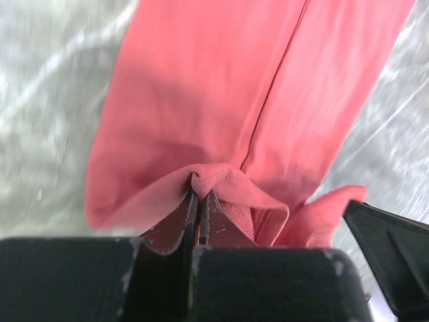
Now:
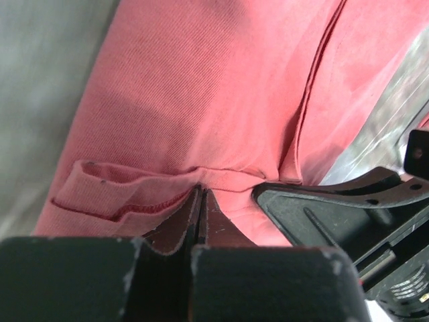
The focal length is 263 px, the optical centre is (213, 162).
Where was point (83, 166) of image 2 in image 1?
moved
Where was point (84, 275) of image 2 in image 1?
on the gripper
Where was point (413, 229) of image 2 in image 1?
out of view
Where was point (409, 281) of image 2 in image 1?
out of view
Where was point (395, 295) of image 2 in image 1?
out of view
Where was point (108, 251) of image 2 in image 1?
on the gripper
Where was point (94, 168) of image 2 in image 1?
moved
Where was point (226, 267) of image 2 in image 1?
on the gripper
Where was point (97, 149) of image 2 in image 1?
moved
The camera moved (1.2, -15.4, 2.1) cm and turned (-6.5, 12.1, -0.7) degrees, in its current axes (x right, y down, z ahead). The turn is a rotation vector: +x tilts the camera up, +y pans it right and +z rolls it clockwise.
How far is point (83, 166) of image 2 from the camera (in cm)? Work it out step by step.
Same point in image 1: it moved, so can't triangulate
Estimated depth: about 9.1 cm
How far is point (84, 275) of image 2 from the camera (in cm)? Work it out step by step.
Same point in image 1: it moves with the camera, so can't triangulate
Estimated depth: about 3.1 cm
